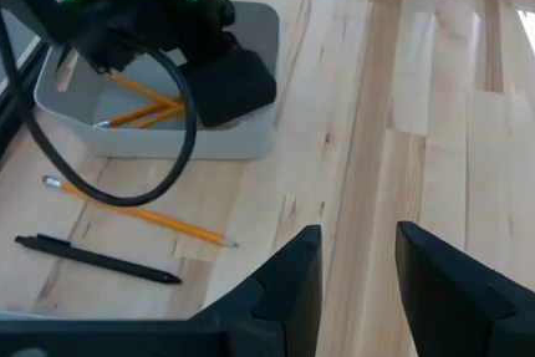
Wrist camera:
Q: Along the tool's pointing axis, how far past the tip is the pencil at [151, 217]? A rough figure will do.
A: Roughly 23 cm.
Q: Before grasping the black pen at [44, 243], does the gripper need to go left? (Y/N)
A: Y
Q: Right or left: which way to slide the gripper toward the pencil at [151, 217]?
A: left
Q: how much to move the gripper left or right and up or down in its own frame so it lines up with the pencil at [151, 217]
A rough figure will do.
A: Go 16 cm to the left and 11 cm down.
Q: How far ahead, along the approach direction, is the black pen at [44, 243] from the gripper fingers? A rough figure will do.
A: 20 cm in the pointing direction.
